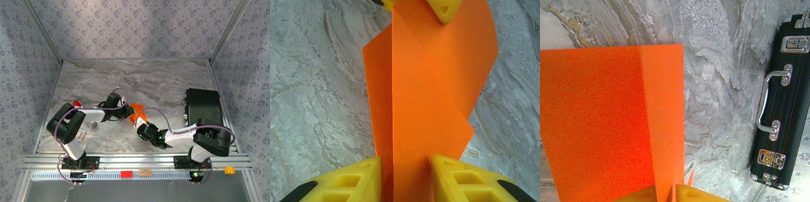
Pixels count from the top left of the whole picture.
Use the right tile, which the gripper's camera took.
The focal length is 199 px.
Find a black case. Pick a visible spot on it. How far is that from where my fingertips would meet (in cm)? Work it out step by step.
Where the fingertips would meet: pixel (668, 195), depth ≈ 9.3 cm
Black case: pixel (784, 95), depth ≈ 33.0 cm
Ahead = object depth - fingertip depth = 33.0 - 9.3 = 23.7 cm
Right of the fingertips ≈ 19.8 cm
Down from the fingertips ≈ -7.8 cm
Total distance = √(ahead² + right² + down²) = √(23.7² + 19.8² + (-7.8)²) = 31.9 cm
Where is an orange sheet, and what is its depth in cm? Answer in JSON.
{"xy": [597, 111], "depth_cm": 9.2}
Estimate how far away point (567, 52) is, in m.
0.077
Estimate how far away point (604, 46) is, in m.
0.092
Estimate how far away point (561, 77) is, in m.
0.078
